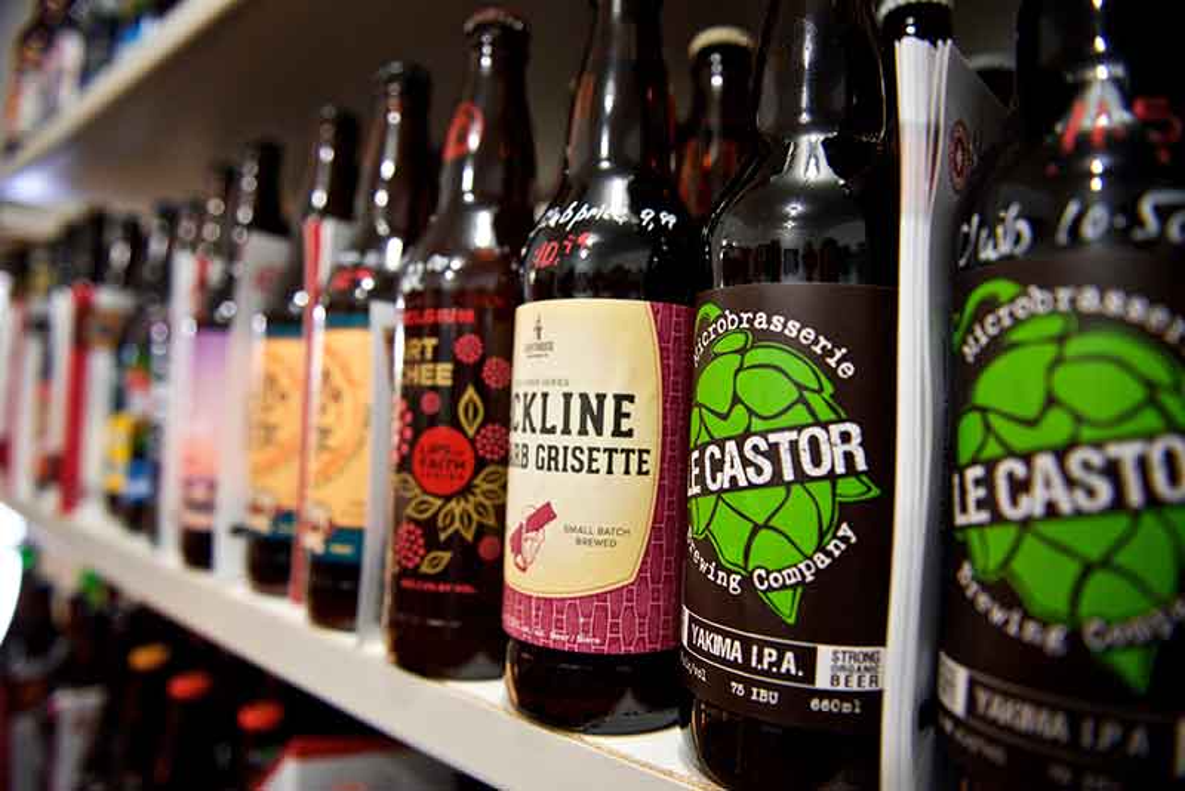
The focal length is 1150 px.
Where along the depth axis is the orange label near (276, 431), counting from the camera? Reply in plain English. Somewhere near 65.5 centimetres.
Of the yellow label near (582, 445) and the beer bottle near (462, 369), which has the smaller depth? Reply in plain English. The yellow label is closer.
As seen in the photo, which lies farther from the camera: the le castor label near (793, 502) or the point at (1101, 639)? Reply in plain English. the le castor label near (793, 502)
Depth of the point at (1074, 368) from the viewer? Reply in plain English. 31.3 centimetres from the camera.
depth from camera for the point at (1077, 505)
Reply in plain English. The depth is 31.1 centimetres.
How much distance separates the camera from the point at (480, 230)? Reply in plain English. About 52.7 centimetres from the camera.
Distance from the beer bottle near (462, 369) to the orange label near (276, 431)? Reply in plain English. Roughly 19.7 centimetres in a straight line.
